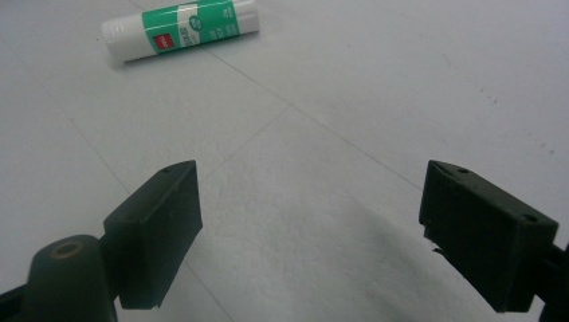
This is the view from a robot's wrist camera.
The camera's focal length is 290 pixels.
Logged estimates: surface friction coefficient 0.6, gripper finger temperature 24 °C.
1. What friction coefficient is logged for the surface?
0.6
2. Give the depth of the glue stick near (181,31) relative to the camera. Give it in cm. Format: JSON
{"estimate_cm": 18.2}
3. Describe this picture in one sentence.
A white tube with a green label lies on a pale surface marked with thin lines, with two dark gripper fingers showing at the bottom left and right.
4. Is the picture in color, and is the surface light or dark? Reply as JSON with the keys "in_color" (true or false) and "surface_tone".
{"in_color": true, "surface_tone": "light"}
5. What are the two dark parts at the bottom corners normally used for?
Gripping and holding objects
6. Identify the one closer to the camera: the spot at (191,15) or the spot at (529,242). Format: JSON
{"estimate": "spot at (529,242)"}
